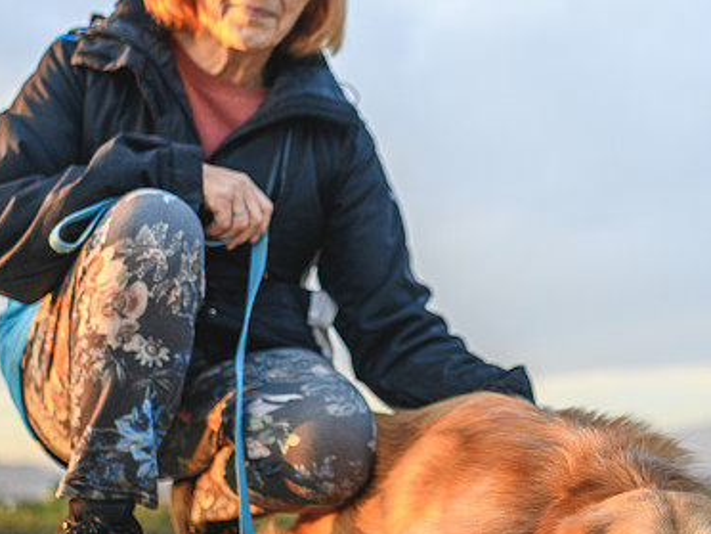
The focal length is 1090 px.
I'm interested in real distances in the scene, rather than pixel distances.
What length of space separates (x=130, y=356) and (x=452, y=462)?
885 mm

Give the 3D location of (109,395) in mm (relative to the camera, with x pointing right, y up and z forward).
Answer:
(-609, -321, 2781)

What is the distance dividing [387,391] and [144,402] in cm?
97

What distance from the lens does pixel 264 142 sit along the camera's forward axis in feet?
11.2

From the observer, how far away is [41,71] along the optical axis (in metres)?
3.34

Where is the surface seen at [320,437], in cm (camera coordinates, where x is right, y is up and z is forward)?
(-10, -47, 301)

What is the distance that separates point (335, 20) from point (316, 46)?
113 millimetres

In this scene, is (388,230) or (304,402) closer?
(304,402)

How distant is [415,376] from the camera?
3468mm

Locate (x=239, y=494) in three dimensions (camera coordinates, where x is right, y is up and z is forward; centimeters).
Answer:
(-30, -59, 287)

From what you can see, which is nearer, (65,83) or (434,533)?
(434,533)

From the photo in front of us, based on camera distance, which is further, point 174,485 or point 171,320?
point 174,485

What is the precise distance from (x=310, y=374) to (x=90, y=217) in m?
0.74

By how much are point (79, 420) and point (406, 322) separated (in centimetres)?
114

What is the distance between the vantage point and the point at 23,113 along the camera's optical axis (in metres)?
3.21

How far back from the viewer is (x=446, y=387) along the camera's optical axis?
11.2 feet

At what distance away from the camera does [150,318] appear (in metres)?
2.83

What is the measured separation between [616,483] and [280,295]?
4.26ft

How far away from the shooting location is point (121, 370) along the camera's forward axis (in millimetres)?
2800

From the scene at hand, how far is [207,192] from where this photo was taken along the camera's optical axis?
3.02 metres

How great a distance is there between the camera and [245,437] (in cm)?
305
